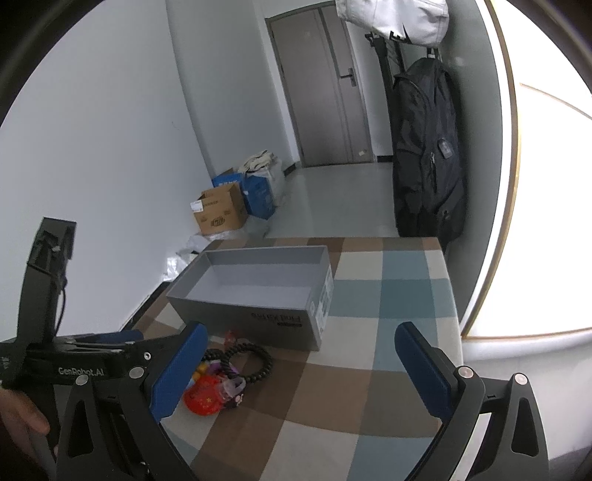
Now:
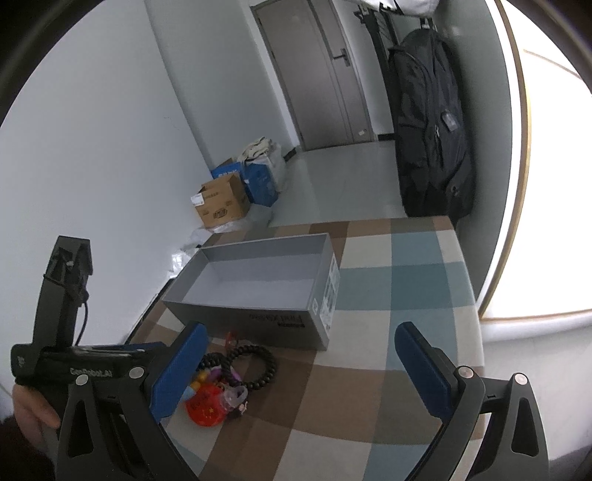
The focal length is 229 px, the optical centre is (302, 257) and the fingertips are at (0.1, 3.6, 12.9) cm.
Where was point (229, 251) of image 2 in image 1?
[231, 256]
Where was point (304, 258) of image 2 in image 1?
[302, 267]
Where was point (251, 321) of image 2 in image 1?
[252, 320]
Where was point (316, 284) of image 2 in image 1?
[313, 289]
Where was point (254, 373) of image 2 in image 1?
[251, 368]
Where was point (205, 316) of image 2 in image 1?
[207, 313]
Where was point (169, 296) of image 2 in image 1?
[173, 293]
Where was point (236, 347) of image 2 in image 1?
[235, 344]
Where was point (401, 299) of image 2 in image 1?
[389, 309]
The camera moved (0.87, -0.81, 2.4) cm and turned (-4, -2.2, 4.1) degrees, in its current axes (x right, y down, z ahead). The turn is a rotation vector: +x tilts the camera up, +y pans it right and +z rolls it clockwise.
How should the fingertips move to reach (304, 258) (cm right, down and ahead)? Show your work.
Same point in image 1: (302, 267)
Lens distortion: small
Corrected for the turn = (302, 267) rotated by (4, 2.2, -4.1) degrees = (311, 251)
Shift in x = 311 - 304 = 7 px, too small to triangulate
Estimated depth ≈ 25.5 cm
Right of the camera = (x - centre x) × depth / focal length = (304 - 302) × 25.5 / 229 = 0.2 cm
Down from the camera = (y - centre y) × depth / focal length = (258 - 257) × 25.5 / 229 = 0.1 cm
From the fingertips = (right, down, depth) - fingertips = (0.2, 0.1, 25.5) - (0.1, 3.6, 12.9) = (0.1, -3.5, 12.6) cm
Between the fingers? no
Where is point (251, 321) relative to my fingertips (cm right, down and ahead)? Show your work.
Same point in image 1: (252, 320)
Lens distortion: small
Corrected for the turn = (252, 320) rotated by (4, 2.2, -4.1) degrees = (266, 306)
Shift in x = 266 - 251 = 15 px
Pixels from centre = 266 - 302 = -36 px
Depth = (focal length × move right - pixels from centre × move ahead) / shift = (229 × 0.87 - (-36) × 2.4) / 15 = (199.23 - (-86.4)) / 15 = 285.63 / 15 = 19.0 cm
Right of the camera ≈ -4.5 cm
Down from the camera ≈ 5.6 cm
From the fingertips = (right, down, depth) - fingertips = (-4.5, 5.6, 19.0) - (0.1, 3.6, 12.9) = (-4.6, 2.0, 6.1) cm
Between the fingers? no
